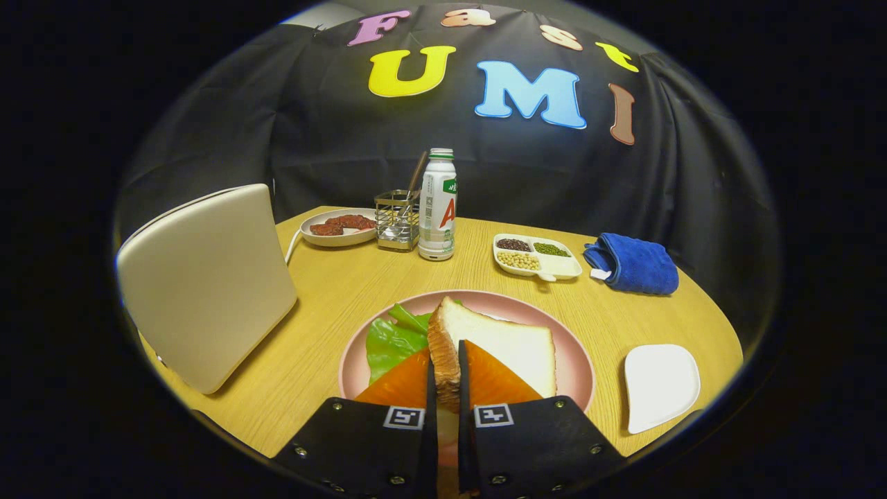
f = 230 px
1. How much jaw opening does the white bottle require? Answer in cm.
5.6
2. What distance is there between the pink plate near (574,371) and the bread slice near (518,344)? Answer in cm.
7.2
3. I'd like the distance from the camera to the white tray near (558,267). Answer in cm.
35.8
